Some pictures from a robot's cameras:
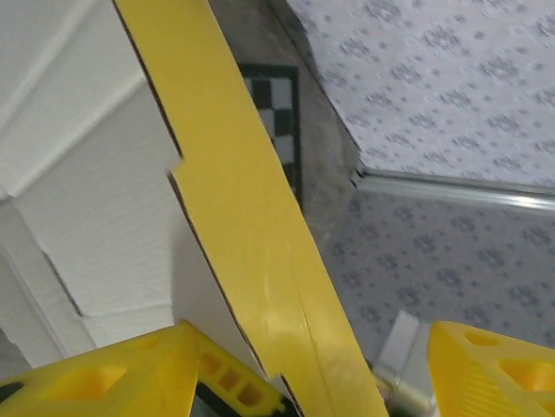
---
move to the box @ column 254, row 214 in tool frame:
13 millimetres to the left, then 34 millimetres up, then 6 millimetres forward
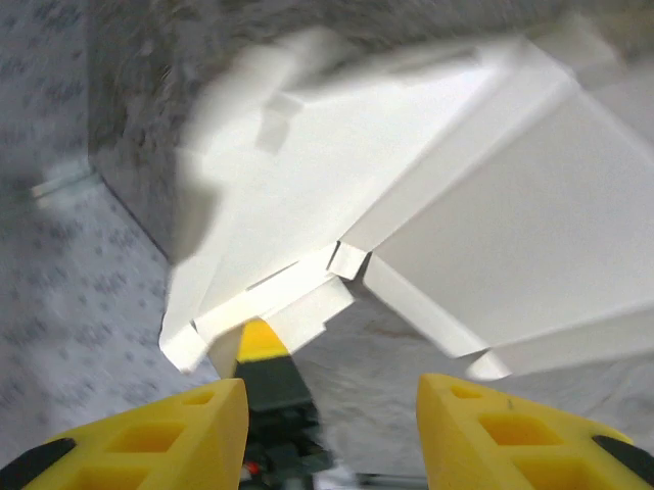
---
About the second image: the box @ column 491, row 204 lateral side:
right
